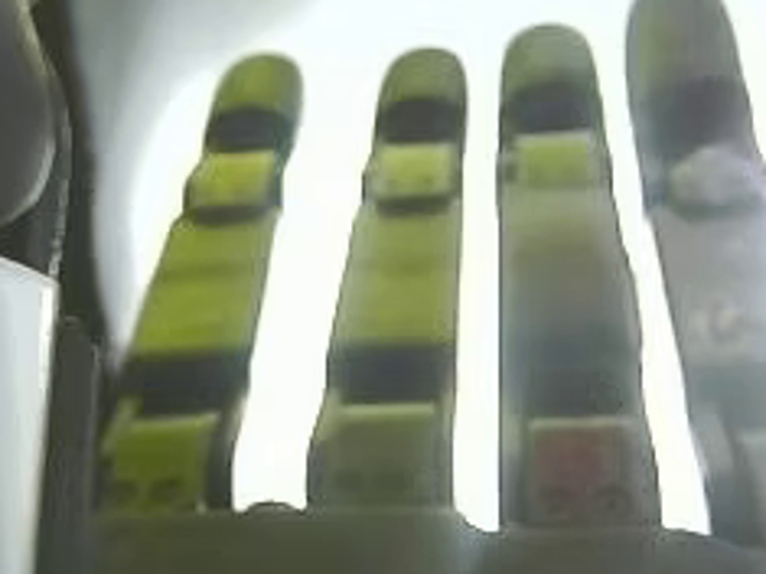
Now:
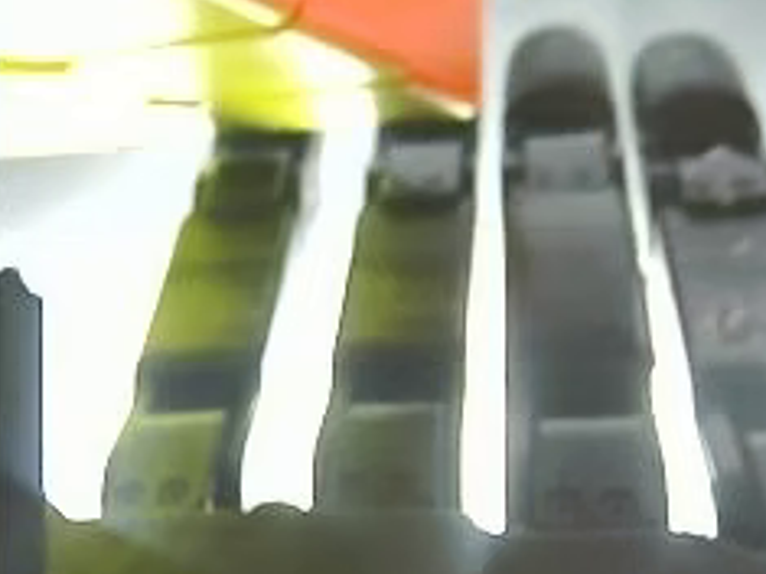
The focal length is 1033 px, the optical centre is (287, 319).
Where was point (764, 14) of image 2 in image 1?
out of view
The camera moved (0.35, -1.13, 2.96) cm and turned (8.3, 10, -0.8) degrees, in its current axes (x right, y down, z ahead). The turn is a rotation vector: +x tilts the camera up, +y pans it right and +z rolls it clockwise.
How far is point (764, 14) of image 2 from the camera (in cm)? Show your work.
In image 1: out of view, so can't triangulate
Estimated depth ≈ 34.5 cm
